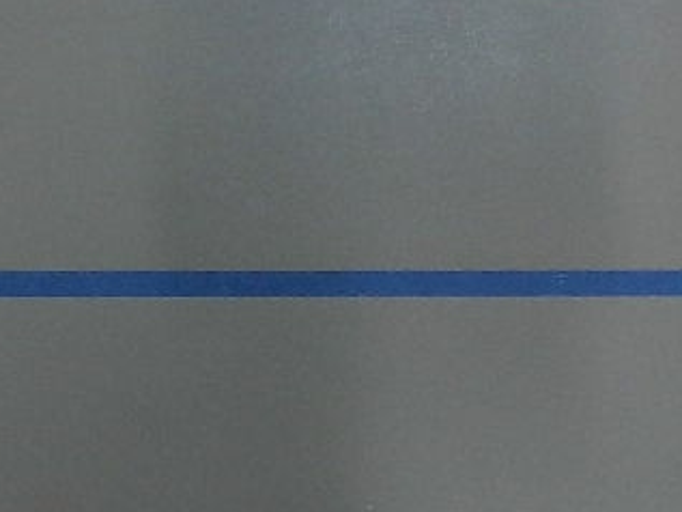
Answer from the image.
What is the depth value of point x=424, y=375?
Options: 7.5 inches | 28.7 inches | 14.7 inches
14.7 inches
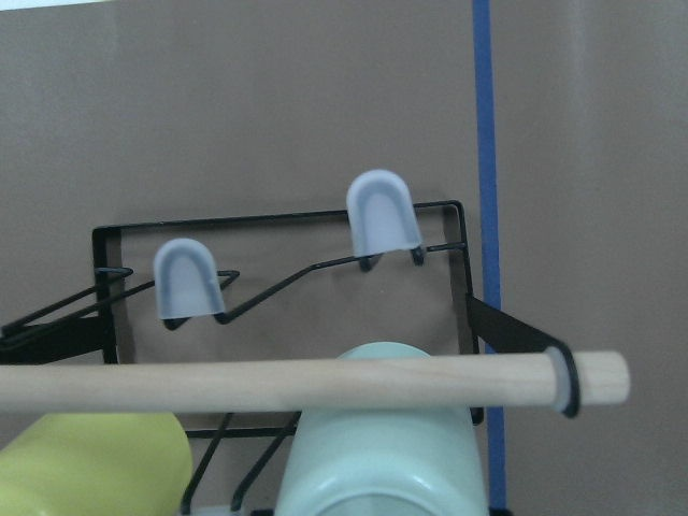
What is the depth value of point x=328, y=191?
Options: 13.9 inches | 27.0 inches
13.9 inches
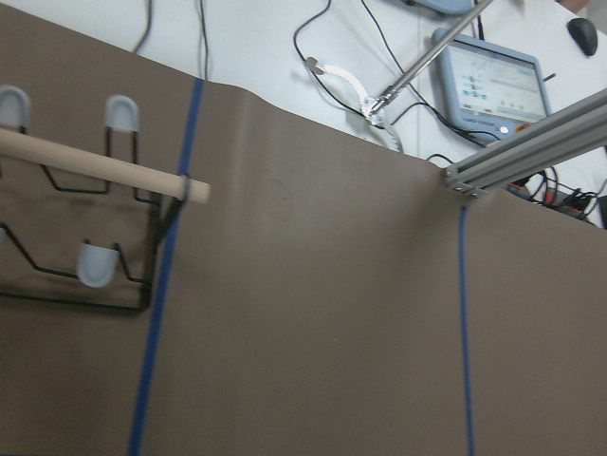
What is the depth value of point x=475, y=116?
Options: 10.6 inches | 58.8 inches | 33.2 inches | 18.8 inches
33.2 inches
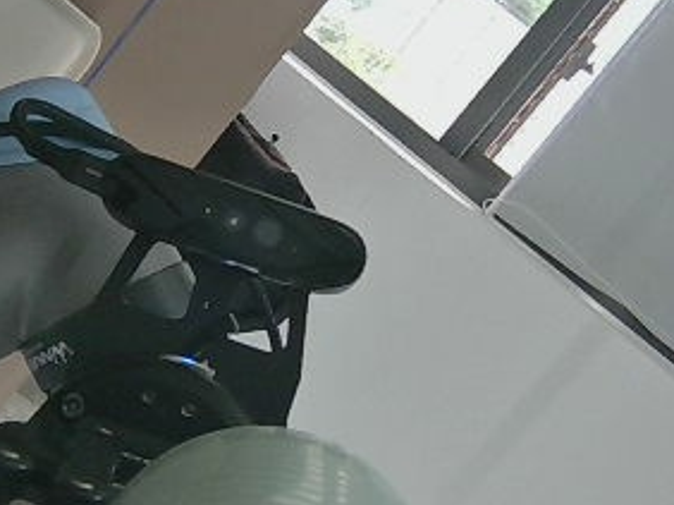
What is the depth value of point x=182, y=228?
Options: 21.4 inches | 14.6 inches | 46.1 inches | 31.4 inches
14.6 inches
